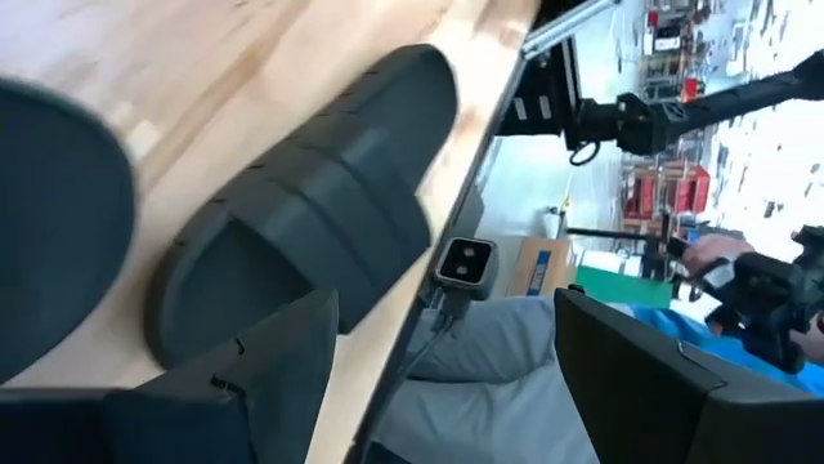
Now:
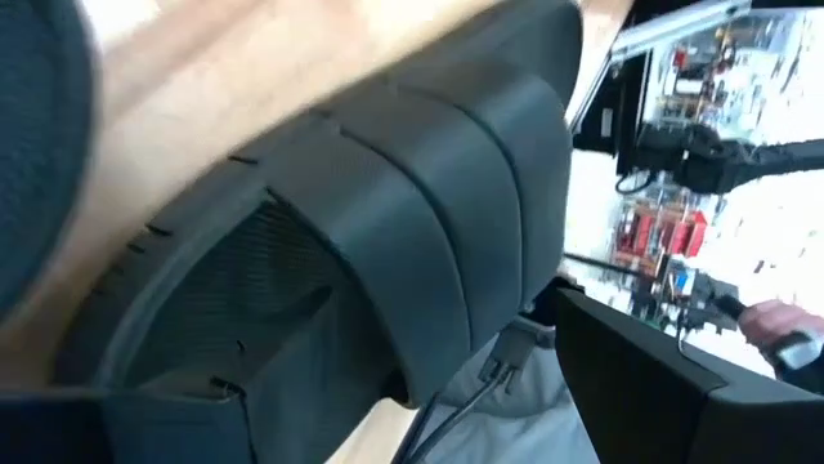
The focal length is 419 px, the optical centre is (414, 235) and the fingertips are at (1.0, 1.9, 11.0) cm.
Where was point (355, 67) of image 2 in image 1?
[280, 131]
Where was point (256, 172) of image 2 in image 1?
[224, 206]
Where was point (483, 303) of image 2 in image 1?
[374, 263]
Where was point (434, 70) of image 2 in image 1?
[320, 129]
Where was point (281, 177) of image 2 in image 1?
[238, 207]
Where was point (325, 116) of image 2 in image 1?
[258, 169]
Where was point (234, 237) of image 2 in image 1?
[218, 241]
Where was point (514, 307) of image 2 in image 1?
[398, 264]
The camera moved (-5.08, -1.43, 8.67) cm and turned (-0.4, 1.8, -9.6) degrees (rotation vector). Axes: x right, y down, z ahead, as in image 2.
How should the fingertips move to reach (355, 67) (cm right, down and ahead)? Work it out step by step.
Same point in image 1: (280, 131)
Lens distortion: small
Without the rotation = (280, 131) rotated by (0.4, -1.8, 9.6) degrees = (285, 105)
Disparity in x = 285 - 355 = -70 px
Pixels from centre = 285 - 414 = -129 px
Depth = (focal length * move right - pixels from centre * move ahead) / disparity = (419 * (-5.08) - (-129) * 8.67) / (-70) = (-2128.52 - (-1118.43)) / (-70) = -1010.09 / (-70) = 14.4 cm
Right of the camera = (x - centre x) * depth / focal length = (355 - 414) * 14.4 / 419 = -2.0 cm
Down from the camera = (y - centre y) * depth / focal length = (67 - 235) * 14.4 / 419 = -5.8 cm
From the fingertips = (right, down, depth) - fingertips = (-2.0, -5.8, 14.4) - (1.0, 1.9, 11.0) = (-3.0, -7.7, 3.4) cm
Is that point where the fingertips would close? no
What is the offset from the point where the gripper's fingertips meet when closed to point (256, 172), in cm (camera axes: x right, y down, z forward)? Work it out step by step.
Same point in image 1: (224, 206)
Lens distortion: small
Without the rotation = (224, 206) rotated by (0.4, -1.8, 9.6) degrees = (216, 170)
Disparity in x = 216 - 256 = -40 px
Pixels from centre = 216 - 414 = -198 px
Depth = (focal length * move right - pixels from centre * move ahead) / disparity = (419 * (-5.08) - (-198) * 8.67) / (-40) = (-2128.52 - (-1716.66)) / (-40) = -411.86 / (-40) = 10.3 cm
Right of the camera = (x - centre x) * depth / focal length = (256 - 414) * 10.3 / 419 = -3.9 cm
Down from the camera = (y - centre y) * depth / focal length = (172 - 235) * 10.3 / 419 = -1.5 cm
From the fingertips = (right, down, depth) - fingertips = (-3.9, -1.5, 10.3) - (1.0, 1.9, 11.0) = (-4.9, -3.4, -0.7) cm
Is that point where the fingertips would close? no
